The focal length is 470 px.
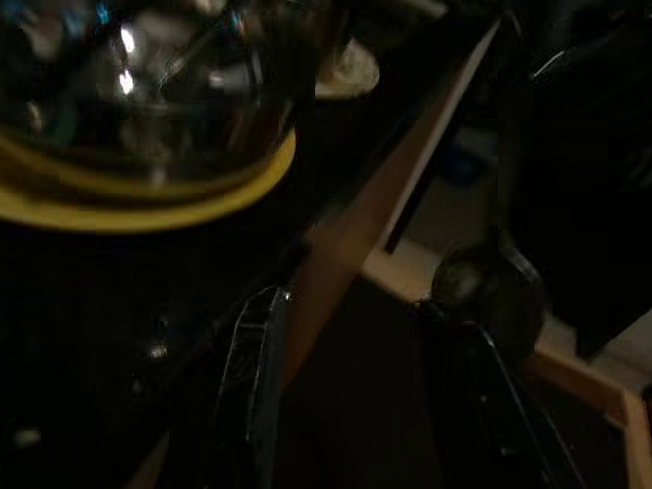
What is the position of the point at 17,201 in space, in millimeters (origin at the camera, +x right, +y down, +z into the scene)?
(-133, -19, 197)

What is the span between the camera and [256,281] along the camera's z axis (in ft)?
0.751

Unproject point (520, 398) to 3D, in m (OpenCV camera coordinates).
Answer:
(0.030, 0.024, 0.072)

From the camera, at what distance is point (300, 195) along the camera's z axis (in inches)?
11.52

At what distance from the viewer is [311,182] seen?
12.09 inches

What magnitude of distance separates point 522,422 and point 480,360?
0.042 feet

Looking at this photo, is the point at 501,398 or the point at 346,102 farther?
the point at 346,102

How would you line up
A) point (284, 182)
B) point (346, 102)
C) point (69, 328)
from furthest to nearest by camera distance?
point (346, 102)
point (284, 182)
point (69, 328)

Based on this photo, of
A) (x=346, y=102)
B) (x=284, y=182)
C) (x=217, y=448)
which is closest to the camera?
(x=217, y=448)

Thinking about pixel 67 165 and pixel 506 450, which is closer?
pixel 506 450

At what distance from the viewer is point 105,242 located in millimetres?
216

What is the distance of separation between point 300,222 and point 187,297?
3.52 inches

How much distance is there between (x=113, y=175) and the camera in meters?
0.206

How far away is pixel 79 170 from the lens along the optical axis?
0.205 meters

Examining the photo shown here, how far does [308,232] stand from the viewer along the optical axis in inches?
10.73

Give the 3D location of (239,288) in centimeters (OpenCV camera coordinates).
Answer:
(-4.2, 2.1, 22.2)

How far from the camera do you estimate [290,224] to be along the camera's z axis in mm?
270

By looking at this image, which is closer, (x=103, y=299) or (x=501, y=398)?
(x=501, y=398)

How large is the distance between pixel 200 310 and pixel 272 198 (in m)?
0.097

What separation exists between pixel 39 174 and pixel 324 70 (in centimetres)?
27.4

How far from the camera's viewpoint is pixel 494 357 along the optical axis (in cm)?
8.0

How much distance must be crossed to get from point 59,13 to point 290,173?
15.0cm
